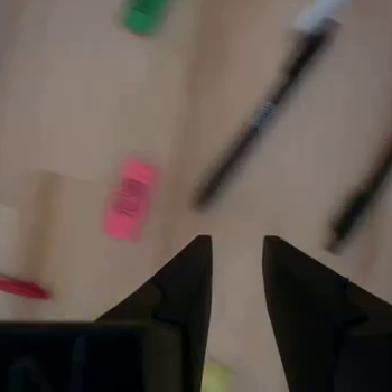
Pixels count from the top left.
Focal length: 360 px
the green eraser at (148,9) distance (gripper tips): 18.0 cm
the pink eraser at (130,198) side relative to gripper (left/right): left
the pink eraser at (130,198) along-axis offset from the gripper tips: 11.5 cm
